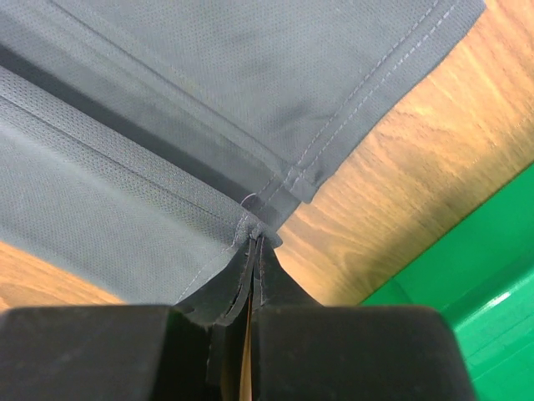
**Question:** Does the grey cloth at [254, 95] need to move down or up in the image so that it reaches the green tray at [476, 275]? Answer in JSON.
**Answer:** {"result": "down"}

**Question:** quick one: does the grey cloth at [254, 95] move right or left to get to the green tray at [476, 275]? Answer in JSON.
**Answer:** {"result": "right"}

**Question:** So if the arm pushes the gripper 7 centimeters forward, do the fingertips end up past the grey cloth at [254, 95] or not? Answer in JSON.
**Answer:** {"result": true}

